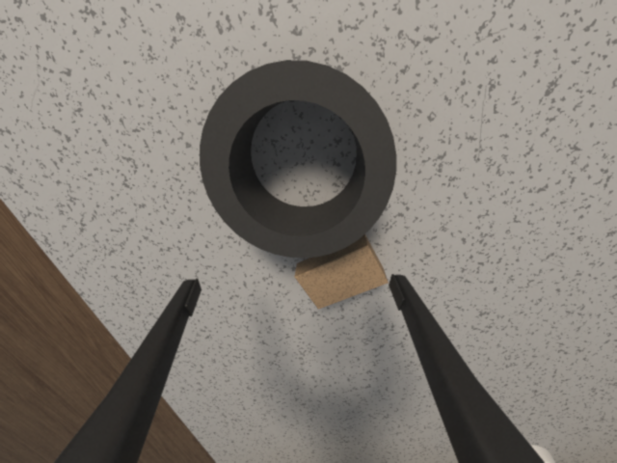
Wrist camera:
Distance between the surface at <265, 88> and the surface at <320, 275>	138 millimeters
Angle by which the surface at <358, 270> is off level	0°
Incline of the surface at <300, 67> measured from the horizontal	0°
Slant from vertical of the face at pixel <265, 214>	0°
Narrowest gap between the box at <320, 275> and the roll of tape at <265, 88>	22 millimeters
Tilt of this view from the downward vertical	29°
